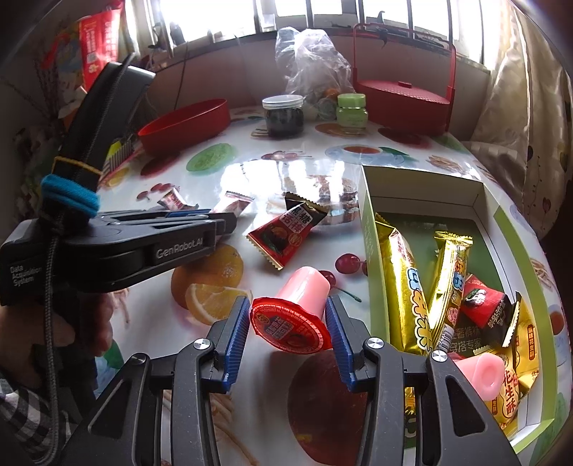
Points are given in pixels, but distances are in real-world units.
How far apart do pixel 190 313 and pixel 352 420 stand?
132mm

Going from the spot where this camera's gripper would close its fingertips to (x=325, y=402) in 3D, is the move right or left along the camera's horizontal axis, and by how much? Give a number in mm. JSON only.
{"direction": "right", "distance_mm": 22}

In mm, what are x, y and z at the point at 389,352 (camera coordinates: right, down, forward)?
(39, 41, 69)

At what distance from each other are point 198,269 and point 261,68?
0.57 meters

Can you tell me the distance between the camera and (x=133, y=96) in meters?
0.06

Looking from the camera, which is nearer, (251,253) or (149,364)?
(149,364)

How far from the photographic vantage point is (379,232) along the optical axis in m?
0.15

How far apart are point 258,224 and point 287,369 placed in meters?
0.13

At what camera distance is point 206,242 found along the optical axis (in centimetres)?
11.6

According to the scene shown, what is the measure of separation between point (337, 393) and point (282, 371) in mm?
36

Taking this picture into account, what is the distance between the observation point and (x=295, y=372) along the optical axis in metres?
0.12

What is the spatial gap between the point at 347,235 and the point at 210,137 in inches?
13.69

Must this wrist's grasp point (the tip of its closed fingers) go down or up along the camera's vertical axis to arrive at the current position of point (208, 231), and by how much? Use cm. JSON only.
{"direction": "up", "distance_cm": 4.4}

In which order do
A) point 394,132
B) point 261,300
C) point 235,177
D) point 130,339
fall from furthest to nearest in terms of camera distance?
point 394,132, point 235,177, point 130,339, point 261,300

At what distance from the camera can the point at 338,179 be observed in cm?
23.4

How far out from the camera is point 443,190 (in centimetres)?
17.8

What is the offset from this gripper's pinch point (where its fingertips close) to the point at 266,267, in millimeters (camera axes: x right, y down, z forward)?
(-15, -19, 38)

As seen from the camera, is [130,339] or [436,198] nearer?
[130,339]

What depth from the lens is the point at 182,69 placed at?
44.5 centimetres

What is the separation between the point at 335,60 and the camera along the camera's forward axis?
0.32m

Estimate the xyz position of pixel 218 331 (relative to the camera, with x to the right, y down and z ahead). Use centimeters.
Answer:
(-2.9, 3.8, 8.8)

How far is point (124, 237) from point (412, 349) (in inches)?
5.26

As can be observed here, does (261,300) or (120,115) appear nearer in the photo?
(120,115)

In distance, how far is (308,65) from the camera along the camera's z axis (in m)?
0.32

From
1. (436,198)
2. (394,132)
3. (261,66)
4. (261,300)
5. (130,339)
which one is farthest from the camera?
(261,66)

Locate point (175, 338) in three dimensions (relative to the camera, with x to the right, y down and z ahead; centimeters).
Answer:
(-8.0, 6.9, 13.5)

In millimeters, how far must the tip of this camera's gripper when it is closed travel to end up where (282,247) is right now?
51
